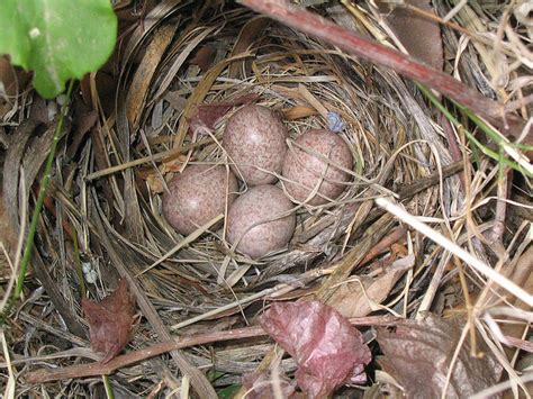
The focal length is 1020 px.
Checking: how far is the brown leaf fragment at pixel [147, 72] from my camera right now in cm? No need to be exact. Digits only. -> 29
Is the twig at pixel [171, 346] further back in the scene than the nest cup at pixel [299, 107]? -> no
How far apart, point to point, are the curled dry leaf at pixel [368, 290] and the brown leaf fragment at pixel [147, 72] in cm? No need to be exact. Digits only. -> 9
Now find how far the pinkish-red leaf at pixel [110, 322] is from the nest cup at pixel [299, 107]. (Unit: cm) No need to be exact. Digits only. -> 9
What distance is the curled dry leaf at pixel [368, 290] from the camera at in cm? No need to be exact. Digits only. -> 26
